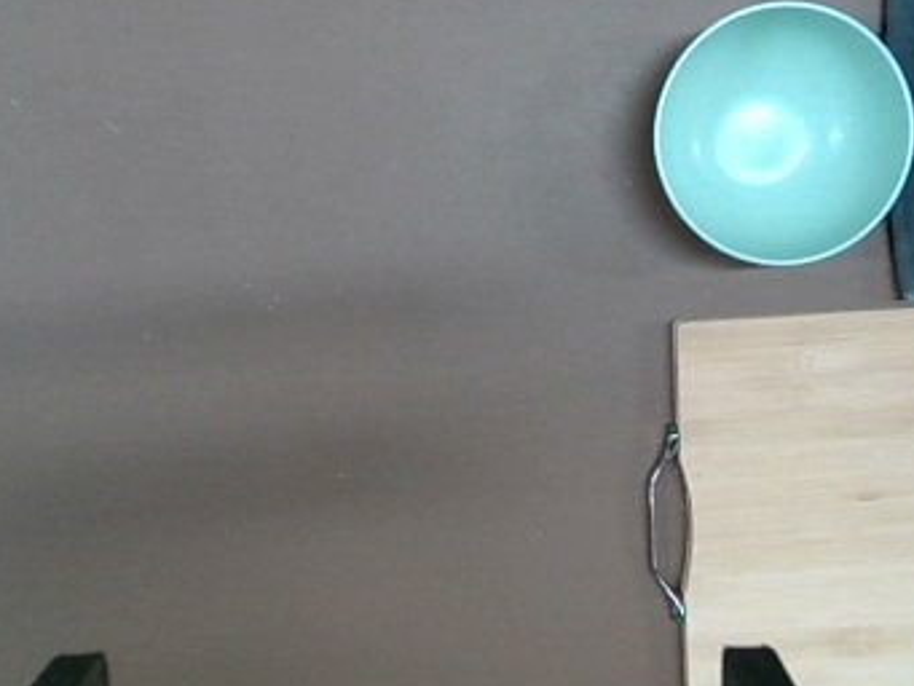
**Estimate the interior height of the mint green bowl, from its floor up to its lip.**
approximately 38 mm

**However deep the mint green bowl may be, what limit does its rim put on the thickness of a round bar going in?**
approximately 123 mm

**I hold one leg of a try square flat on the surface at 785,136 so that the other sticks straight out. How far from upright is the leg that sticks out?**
approximately 9 degrees

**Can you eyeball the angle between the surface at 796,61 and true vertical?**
approximately 57 degrees

